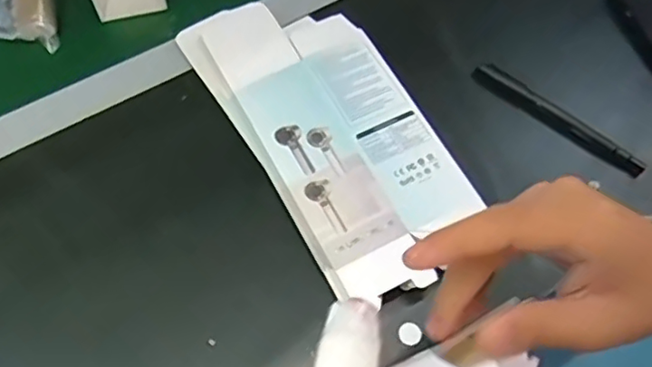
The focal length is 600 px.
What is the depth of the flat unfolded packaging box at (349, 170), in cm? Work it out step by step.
Edge pixels: (249, 3), (429, 286)
Actual span ~ 25.2 cm
Span in pixels = sqrt((429 - 249)**2 + (286 - 3)**2) = 335 px
Depth = focal length * actual span / span in pixels = 600 * 25.2 / 335 = 45.1 cm
